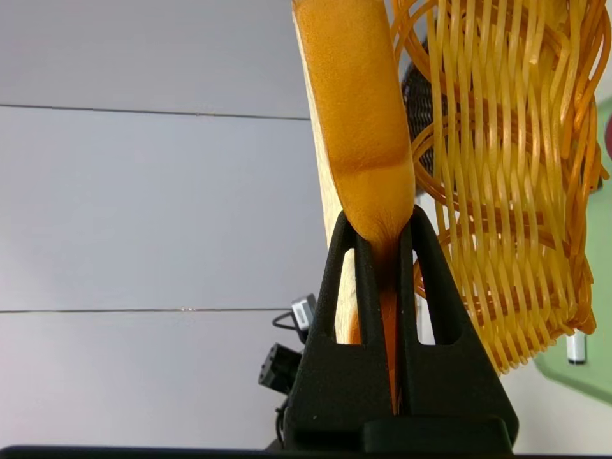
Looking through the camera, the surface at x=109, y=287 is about 0.87 metres away.
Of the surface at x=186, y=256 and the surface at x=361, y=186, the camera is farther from the surface at x=186, y=256.
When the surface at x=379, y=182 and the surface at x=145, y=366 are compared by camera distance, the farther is the surface at x=145, y=366.
